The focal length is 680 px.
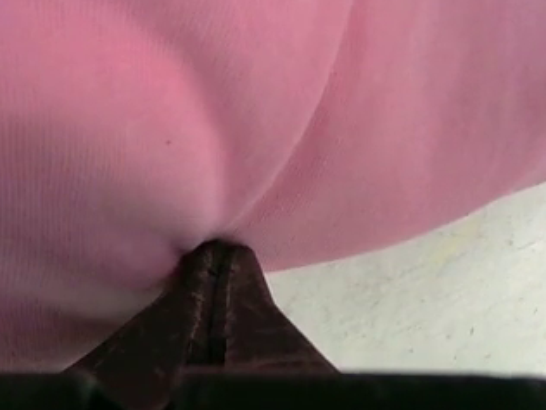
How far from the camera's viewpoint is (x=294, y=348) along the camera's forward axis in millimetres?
90

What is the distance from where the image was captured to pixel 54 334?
0.441 ft

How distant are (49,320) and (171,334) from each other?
4.8 centimetres

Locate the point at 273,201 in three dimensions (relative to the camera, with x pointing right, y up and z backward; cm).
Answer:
(0.0, 0.1, -15.1)

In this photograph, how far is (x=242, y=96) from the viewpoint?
13.0 centimetres

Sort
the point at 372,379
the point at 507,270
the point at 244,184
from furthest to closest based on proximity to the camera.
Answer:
the point at 507,270, the point at 244,184, the point at 372,379

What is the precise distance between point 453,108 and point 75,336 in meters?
0.10

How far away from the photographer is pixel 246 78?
0.422 ft

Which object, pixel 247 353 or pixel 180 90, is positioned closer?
pixel 247 353

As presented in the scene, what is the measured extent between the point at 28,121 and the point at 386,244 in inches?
4.04

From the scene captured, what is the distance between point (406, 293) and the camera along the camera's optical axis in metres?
0.20

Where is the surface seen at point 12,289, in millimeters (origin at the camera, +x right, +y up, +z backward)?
(-48, -16, -124)

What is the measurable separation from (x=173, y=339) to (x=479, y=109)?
113 mm

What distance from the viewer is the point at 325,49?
0.459 ft

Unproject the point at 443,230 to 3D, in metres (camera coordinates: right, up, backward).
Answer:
(0.049, -0.007, -0.198)

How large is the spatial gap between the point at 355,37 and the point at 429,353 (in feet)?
0.39

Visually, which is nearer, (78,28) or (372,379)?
(372,379)

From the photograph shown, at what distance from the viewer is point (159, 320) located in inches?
3.93

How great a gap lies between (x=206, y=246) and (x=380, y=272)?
6.5 cm

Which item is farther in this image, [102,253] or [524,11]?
[524,11]

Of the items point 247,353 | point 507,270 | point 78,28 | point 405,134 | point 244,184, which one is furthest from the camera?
point 507,270

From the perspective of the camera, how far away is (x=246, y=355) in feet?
0.28

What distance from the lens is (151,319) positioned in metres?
0.10
